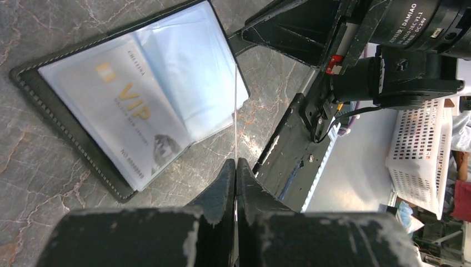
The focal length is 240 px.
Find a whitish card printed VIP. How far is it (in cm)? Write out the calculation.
Pixel: (102, 80)
Opposite edges: (83, 51), (171, 160)
Apparent size = √((171 − 83)² + (160 − 51)²) = 140 px
True size ≈ 9.3 cm
Depth = focal length × true size ÷ apparent size = 240 × 9.3 ÷ 140 = 15.9 cm
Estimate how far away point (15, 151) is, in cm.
13.3
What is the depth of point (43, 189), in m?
0.143
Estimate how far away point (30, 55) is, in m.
0.136
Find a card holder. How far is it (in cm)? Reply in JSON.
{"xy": [26, 78], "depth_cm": 13.5}
